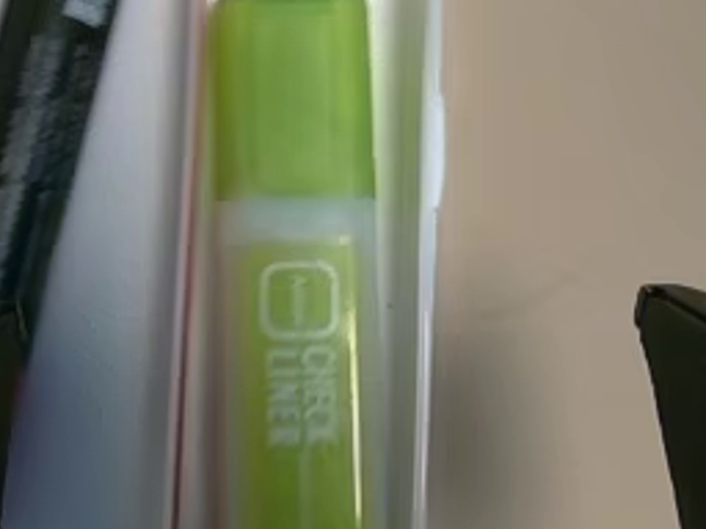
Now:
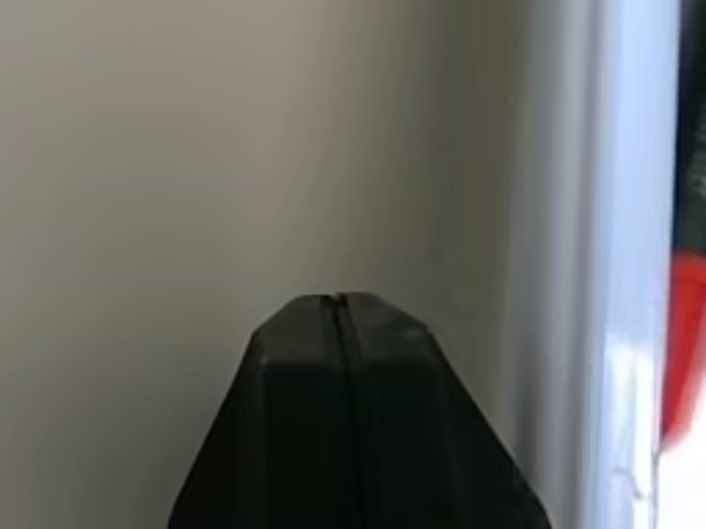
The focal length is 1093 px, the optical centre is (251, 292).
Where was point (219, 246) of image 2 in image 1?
out of view
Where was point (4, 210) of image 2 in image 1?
out of view
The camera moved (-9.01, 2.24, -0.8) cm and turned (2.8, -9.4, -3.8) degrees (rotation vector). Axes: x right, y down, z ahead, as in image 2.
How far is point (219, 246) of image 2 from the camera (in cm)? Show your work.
In image 1: out of view, so can't triangulate
Depth by eye ≈ 20.5 cm
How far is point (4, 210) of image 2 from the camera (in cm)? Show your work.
In image 1: out of view, so can't triangulate
Depth by eye ≈ 21.4 cm
